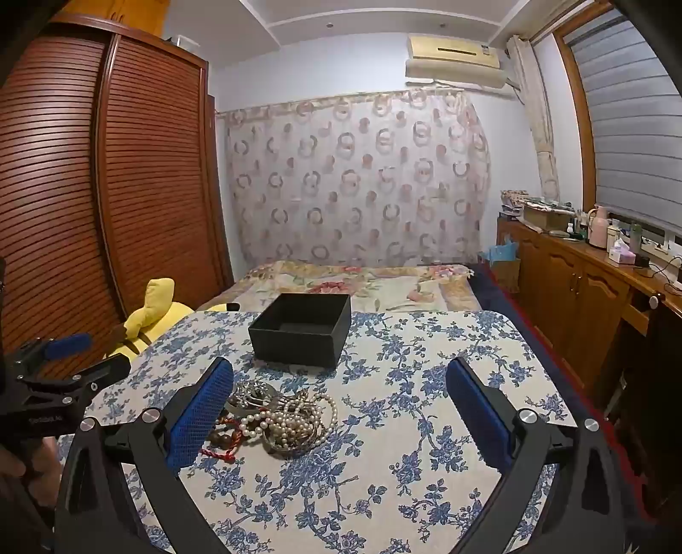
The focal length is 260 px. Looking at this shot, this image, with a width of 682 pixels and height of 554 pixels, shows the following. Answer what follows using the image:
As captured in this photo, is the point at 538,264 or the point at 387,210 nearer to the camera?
the point at 538,264

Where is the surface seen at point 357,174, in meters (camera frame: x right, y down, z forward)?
(0.150, -0.942, 2.038)

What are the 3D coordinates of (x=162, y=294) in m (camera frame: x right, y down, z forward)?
(-0.541, 0.022, 0.669)

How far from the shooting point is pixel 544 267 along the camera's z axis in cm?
129.8

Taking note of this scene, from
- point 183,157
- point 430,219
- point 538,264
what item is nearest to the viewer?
point 183,157

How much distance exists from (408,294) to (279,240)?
1484 millimetres

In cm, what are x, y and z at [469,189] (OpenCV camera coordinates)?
(109.4, -82.5, 190.6)

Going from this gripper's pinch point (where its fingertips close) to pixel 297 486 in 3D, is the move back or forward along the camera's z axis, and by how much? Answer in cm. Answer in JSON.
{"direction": "forward", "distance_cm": 6.1}

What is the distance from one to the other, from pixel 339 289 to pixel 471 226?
1427 mm

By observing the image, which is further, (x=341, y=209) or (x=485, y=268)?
(x=341, y=209)

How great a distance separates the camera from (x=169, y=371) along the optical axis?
1.153 feet

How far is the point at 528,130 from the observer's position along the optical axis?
62.54 inches

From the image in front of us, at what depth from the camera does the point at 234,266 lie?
7.853ft

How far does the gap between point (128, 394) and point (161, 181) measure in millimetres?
1010

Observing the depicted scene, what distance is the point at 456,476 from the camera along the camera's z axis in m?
0.179

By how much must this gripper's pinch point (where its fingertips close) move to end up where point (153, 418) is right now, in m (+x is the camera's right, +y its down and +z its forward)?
(-0.060, 0.005, -0.069)

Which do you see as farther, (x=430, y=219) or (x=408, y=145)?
(x=430, y=219)

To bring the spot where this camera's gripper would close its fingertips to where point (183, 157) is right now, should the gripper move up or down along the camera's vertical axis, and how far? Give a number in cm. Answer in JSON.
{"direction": "up", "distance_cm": 69.0}

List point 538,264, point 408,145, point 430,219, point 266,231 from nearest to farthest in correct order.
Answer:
point 538,264 → point 408,145 → point 430,219 → point 266,231

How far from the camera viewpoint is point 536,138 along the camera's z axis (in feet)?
4.682

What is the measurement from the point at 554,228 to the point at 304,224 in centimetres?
198.4

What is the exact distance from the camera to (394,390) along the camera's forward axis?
0.304m

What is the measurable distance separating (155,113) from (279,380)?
1.248 m

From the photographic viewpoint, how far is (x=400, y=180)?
2005 millimetres

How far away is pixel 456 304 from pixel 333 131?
171.3cm

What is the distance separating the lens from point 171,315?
0.698 metres

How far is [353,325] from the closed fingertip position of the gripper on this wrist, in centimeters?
33.1
